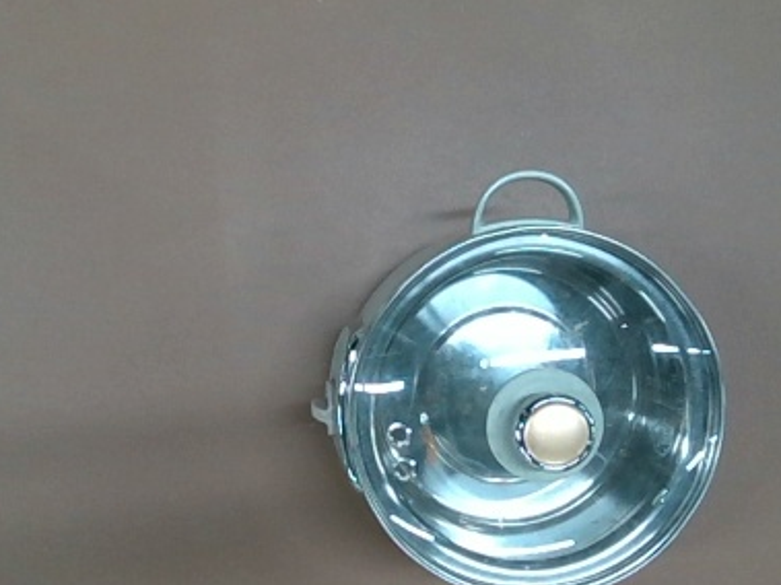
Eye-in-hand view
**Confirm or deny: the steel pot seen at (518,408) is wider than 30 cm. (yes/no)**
No

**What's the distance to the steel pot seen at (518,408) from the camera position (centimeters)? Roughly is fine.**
46 cm

